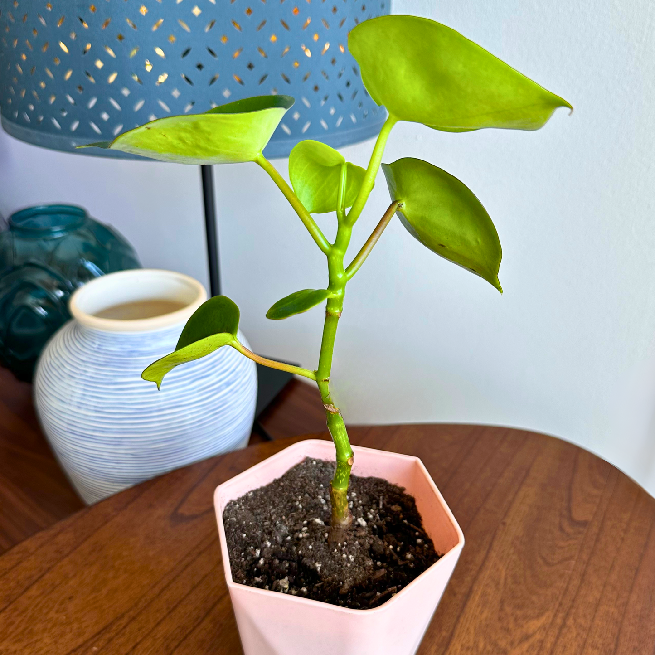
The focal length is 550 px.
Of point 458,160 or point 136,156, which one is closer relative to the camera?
point 136,156

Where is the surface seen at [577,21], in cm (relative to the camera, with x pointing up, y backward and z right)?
(30, -54, 24)

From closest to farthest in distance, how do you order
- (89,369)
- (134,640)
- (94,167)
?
(134,640) → (89,369) → (94,167)

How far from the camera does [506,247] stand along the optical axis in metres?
0.68

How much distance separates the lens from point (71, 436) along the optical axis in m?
0.51

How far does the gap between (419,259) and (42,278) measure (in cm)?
52

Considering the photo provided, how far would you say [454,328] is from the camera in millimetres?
768

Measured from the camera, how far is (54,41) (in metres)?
0.41

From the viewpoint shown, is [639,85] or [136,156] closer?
[136,156]

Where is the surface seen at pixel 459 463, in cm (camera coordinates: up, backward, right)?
(-14, -57, 14)

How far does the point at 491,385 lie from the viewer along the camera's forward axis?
0.77 meters

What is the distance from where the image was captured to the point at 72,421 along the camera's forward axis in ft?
1.65

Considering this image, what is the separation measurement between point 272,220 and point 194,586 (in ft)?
1.79

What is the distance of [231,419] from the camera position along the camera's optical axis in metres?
0.56

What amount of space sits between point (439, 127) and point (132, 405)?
0.39m

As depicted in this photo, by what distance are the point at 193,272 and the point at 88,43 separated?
615mm

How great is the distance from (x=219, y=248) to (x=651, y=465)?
698 mm

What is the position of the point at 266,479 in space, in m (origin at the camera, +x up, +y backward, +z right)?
(-0.11, -0.40, -0.04)

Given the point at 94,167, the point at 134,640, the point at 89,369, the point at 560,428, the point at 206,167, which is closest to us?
the point at 134,640

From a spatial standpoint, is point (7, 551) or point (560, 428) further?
point (560, 428)

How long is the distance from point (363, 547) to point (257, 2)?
38 centimetres

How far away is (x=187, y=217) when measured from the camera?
94 centimetres

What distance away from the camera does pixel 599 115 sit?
0.56m
